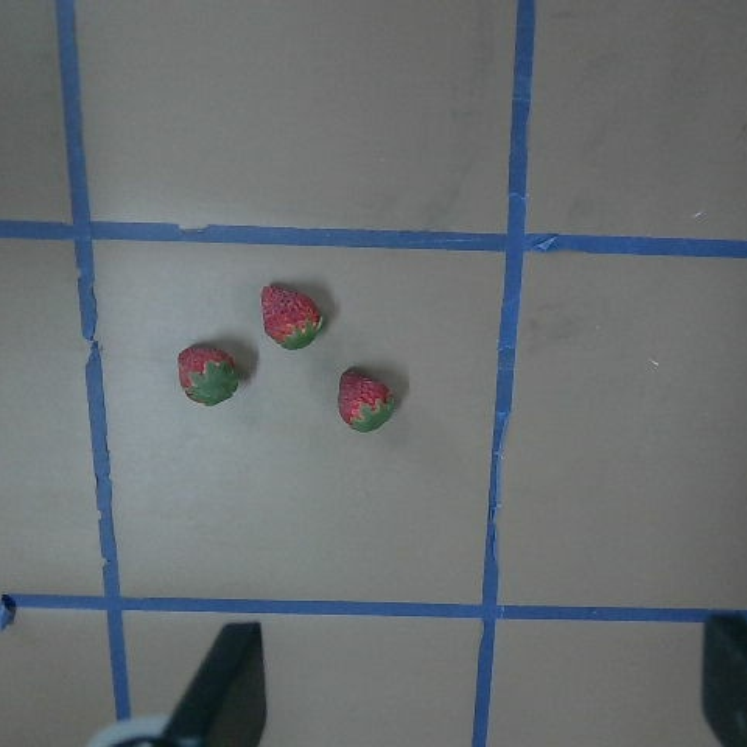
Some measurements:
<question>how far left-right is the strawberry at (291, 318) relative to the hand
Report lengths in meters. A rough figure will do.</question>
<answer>left by 0.09</answer>
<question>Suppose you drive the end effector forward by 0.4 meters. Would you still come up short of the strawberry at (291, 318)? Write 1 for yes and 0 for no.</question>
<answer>0</answer>
